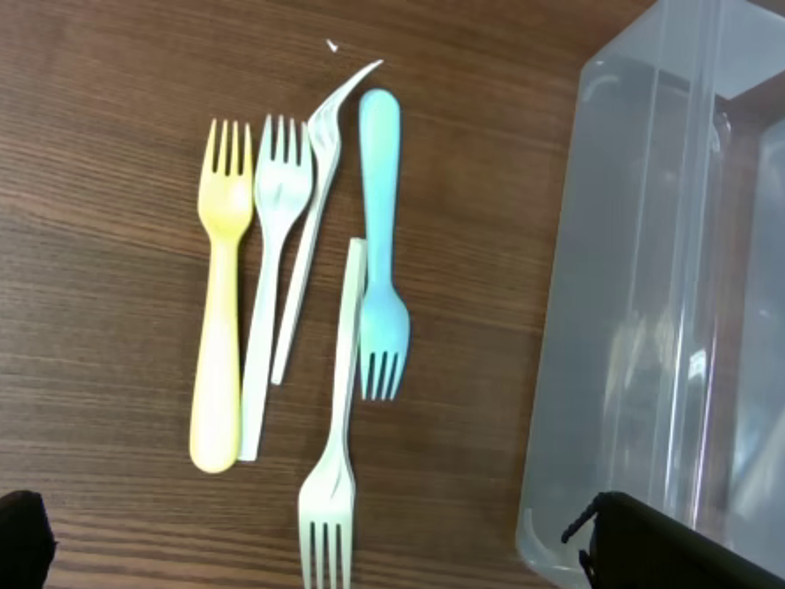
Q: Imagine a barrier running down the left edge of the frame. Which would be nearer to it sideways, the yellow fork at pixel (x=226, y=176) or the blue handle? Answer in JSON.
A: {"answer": "the yellow fork"}
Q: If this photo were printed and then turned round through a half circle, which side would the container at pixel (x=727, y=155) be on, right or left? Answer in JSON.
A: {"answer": "left"}
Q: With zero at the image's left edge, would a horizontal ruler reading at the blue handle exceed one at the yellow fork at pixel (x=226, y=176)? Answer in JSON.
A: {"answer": "yes"}
